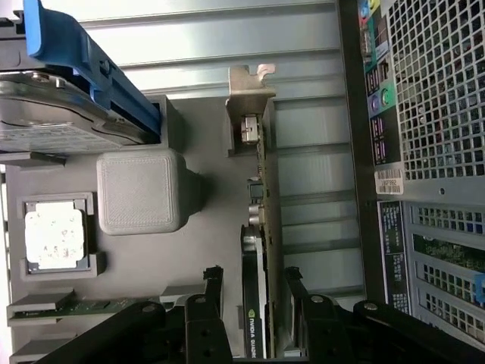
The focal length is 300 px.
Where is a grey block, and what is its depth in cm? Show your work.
Pixel: (140, 189)
Edges: (147, 147), (152, 233)
Apparent span = √((152 - 147)² + (233 - 147)²) = 86 px
Physical span ≈ 2.9 cm
Distance = focal length × physical span / apparent span = 300 × 2.9 / 86 = 10.1 cm
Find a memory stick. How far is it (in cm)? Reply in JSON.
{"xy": [61, 308], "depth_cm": 21.5}
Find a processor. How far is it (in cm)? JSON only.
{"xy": [52, 234], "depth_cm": 21.9}
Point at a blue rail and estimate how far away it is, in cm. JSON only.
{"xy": [114, 76], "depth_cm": 12.4}
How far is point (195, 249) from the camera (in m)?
0.240
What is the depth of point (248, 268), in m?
0.164
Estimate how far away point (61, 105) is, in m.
0.110
